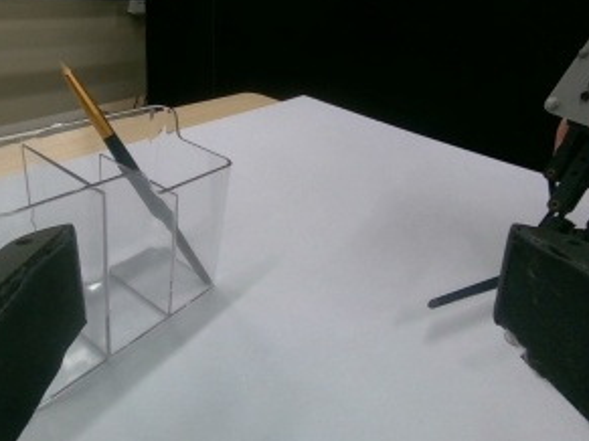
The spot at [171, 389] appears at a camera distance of 20.6cm.
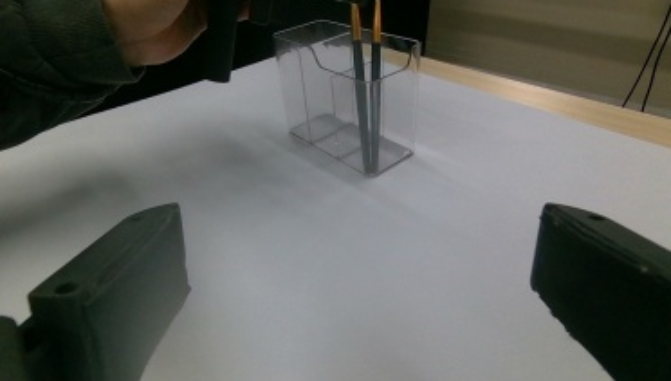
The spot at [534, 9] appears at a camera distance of 134.6cm.
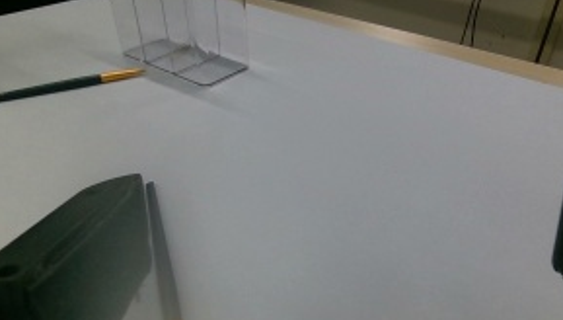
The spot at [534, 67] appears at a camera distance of 46.2cm.
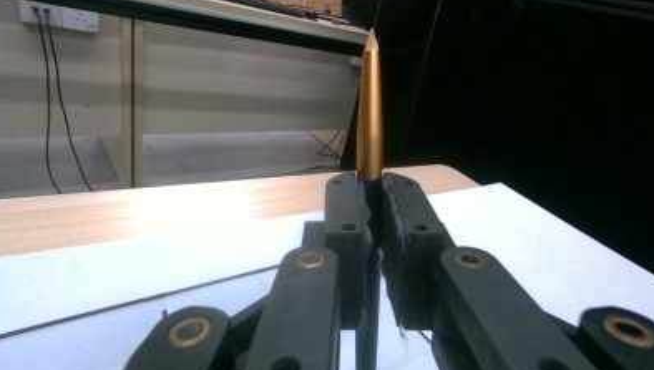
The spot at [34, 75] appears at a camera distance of 105.4cm.
